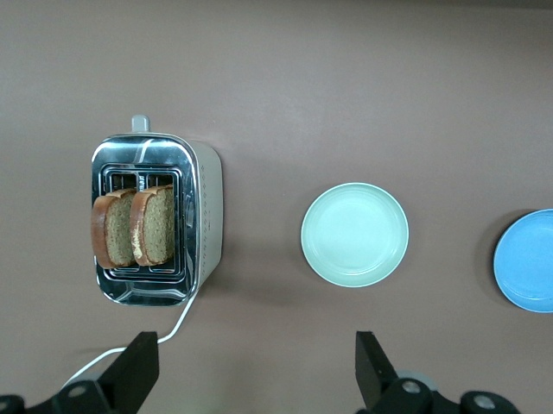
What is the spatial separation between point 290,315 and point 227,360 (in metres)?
0.165

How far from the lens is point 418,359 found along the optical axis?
67.1 centimetres

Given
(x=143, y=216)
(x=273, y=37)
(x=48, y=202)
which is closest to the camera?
(x=143, y=216)

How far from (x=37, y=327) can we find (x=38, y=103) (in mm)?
454

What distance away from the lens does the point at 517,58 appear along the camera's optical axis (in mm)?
590

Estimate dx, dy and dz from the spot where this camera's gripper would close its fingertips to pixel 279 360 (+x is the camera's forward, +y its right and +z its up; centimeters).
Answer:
(51.8, 1.1, -24.4)

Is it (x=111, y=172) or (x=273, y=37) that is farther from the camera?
(x=273, y=37)

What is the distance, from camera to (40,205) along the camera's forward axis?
0.658 meters

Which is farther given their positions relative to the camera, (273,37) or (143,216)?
(273,37)

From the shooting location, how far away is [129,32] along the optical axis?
1.996ft

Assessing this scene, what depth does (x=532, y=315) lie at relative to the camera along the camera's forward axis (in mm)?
650

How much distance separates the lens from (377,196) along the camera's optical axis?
621mm

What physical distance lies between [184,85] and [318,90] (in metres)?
0.248

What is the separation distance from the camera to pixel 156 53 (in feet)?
2.008

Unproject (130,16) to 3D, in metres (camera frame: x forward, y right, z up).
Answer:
(0.605, -0.272, 0.354)

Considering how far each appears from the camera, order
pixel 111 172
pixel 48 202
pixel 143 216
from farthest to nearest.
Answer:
1. pixel 48 202
2. pixel 111 172
3. pixel 143 216

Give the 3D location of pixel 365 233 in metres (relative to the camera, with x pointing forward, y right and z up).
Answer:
(0.635, 0.163, -0.043)

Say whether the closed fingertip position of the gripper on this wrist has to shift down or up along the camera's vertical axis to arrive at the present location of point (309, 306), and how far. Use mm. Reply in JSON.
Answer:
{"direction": "down", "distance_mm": 129}

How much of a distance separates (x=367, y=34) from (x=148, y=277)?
21.67 inches

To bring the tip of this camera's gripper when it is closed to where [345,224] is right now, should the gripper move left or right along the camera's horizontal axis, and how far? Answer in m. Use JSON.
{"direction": "right", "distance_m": 0.135}

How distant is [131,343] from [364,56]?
60.9 cm

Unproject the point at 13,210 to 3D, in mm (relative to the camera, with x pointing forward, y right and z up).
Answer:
(661, -530, 1)

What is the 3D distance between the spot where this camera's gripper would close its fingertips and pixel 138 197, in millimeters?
321

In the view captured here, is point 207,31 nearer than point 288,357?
Yes

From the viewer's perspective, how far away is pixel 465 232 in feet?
2.080

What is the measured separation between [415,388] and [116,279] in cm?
47.0

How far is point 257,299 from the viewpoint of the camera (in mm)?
667
